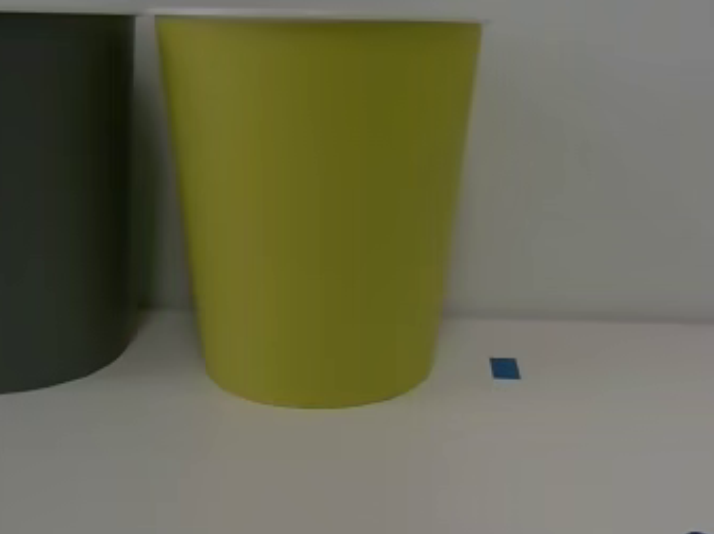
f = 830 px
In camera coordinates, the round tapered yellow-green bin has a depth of 46 centimetres.
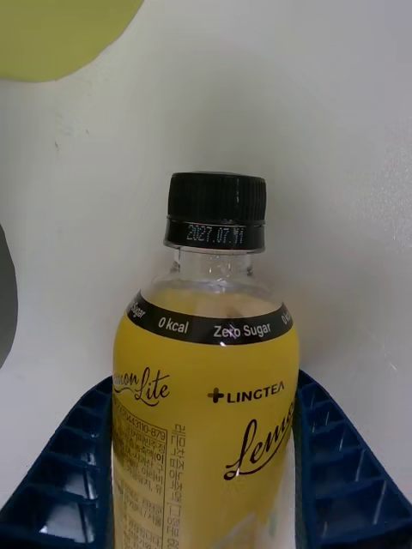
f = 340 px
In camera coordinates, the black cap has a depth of 11 centimetres.
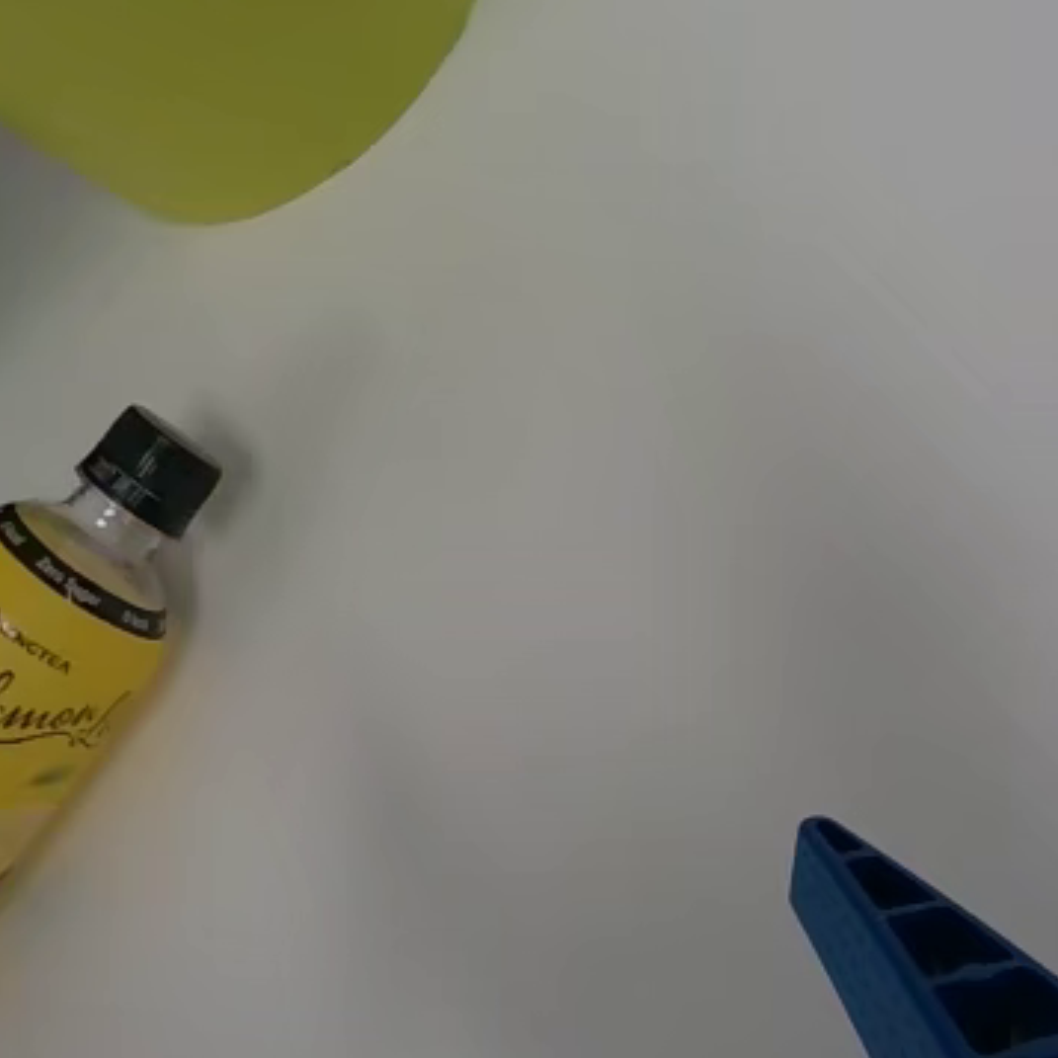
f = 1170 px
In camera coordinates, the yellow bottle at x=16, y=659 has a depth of 27 centimetres.
